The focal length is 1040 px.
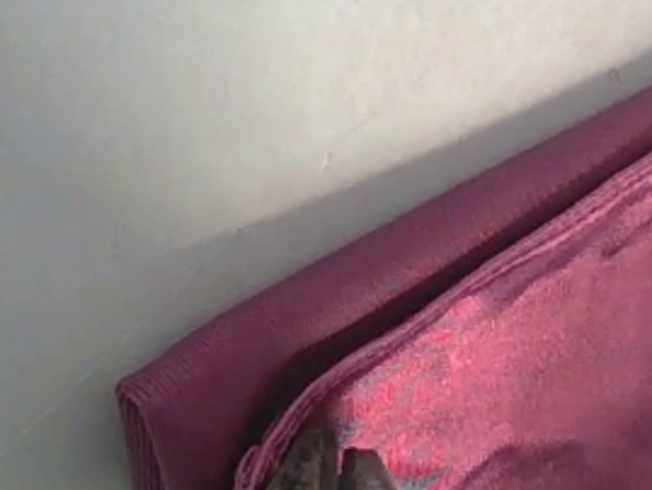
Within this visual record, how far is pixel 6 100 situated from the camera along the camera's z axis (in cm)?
10.0

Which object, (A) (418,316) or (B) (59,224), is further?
(A) (418,316)

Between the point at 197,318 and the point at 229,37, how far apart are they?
0.033 m

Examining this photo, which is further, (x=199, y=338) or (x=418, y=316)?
(x=418, y=316)

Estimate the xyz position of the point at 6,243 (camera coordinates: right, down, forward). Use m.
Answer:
(-0.032, 0.000, 0.104)

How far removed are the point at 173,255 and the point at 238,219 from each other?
0.033 feet

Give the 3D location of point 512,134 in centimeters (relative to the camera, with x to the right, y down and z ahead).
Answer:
(2.9, -1.7, 16.1)

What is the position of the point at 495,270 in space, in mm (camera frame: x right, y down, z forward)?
(26, 4, 158)

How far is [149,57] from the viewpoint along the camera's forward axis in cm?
10.9

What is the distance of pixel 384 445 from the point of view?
15.2 centimetres

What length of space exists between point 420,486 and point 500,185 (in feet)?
0.163

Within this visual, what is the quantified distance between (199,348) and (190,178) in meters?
0.021

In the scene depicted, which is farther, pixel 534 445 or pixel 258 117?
pixel 534 445

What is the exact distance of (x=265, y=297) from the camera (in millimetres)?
132

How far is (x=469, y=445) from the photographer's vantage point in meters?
0.173

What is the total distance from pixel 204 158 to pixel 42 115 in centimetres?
2.2

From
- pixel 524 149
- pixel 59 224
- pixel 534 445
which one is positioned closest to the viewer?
pixel 59 224

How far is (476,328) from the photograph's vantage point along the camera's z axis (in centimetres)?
16.1

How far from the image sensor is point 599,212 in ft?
0.572

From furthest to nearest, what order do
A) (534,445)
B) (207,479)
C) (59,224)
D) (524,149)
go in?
1. (534,445)
2. (524,149)
3. (207,479)
4. (59,224)

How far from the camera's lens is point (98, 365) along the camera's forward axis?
118 millimetres

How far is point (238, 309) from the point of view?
0.130 metres

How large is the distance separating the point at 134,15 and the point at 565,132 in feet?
0.287
